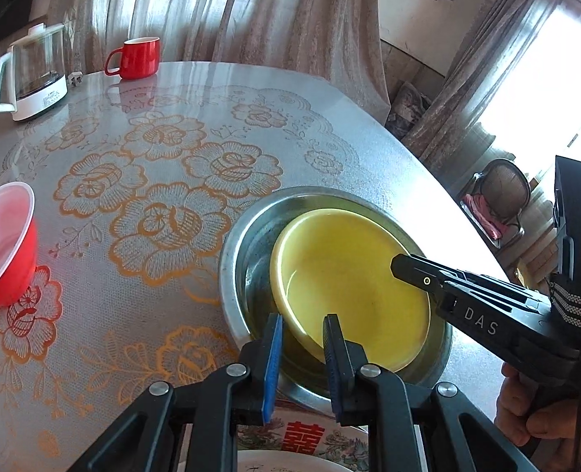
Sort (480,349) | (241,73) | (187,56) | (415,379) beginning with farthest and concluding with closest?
(187,56) → (241,73) → (480,349) → (415,379)

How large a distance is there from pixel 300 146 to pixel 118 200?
0.252 metres

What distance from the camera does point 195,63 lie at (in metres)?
0.503

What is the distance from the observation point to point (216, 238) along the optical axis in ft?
0.693

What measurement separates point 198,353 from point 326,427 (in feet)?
0.310

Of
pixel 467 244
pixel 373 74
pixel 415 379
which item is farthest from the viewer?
pixel 373 74

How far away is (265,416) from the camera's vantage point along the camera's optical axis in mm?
60

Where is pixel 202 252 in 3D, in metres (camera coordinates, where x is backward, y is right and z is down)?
(-0.199, -0.072, 0.012)

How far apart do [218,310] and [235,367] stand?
4.18 inches

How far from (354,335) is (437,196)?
35.9 cm

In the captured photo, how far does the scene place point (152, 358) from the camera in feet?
0.447

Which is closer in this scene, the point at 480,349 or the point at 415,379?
the point at 415,379

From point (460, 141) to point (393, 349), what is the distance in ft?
7.727

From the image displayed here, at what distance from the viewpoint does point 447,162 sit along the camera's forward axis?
6.383 ft

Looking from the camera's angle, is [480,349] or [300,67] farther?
[300,67]

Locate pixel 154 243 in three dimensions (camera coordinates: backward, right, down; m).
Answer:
(-0.190, -0.113, 0.005)

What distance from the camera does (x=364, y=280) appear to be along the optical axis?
19.2 cm

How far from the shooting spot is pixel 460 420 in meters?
0.045

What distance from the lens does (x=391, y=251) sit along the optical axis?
18.6 cm

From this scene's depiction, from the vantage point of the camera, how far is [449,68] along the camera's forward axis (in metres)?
1.625

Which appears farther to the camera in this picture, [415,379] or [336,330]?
[415,379]

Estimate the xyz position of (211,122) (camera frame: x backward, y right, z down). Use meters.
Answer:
(-0.331, -0.114, -0.165)

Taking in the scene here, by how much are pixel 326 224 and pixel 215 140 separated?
0.209m
